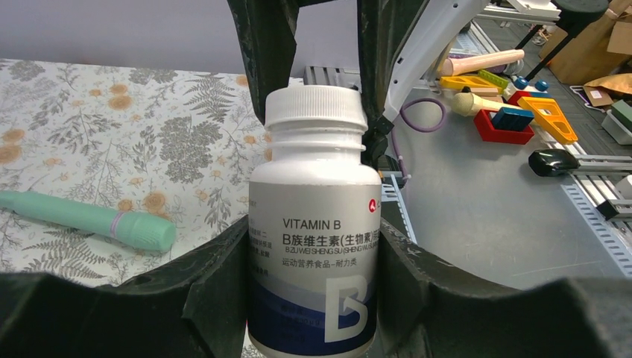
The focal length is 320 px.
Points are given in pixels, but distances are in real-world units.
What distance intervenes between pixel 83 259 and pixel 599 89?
136.75 inches

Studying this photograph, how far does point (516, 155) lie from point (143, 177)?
0.692m

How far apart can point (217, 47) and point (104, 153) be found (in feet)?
1.061

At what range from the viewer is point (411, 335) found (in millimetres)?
82

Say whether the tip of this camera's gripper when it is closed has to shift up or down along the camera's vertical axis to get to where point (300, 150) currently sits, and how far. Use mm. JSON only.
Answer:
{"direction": "up", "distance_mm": 29}

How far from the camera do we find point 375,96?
11.2cm

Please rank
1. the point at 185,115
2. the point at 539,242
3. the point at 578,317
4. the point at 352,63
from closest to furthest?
the point at 578,317 → the point at 539,242 → the point at 185,115 → the point at 352,63

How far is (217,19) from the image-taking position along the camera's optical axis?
2.088 feet

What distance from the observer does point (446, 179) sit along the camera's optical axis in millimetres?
577

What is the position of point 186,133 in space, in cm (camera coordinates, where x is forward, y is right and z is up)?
(55.8, -22.9, 8.6)

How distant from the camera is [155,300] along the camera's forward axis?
54 mm

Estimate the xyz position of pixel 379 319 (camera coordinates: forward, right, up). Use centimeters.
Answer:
(12.1, 2.4, -5.2)

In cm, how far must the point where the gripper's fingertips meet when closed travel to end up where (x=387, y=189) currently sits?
41.0

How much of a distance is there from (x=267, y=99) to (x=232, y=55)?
0.658 meters

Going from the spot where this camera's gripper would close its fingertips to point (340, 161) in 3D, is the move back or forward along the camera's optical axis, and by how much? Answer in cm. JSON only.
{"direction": "back", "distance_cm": 4.3}

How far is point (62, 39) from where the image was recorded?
0.632m

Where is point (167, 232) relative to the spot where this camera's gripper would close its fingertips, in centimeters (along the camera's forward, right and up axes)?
(25.3, -18.7, -4.4)

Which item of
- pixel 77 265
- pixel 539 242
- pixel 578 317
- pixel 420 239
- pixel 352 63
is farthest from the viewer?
pixel 352 63

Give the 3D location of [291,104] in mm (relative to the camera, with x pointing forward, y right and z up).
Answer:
(105, -9, 25)

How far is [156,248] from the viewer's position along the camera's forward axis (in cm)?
39.9

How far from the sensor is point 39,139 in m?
0.504

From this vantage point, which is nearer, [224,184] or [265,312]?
[265,312]

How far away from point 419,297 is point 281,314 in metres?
0.049

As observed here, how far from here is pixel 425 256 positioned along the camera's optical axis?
0.317 feet

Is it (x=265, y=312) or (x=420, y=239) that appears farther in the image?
(x=420, y=239)

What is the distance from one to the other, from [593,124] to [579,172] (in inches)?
90.21

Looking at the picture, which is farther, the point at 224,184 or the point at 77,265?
the point at 224,184
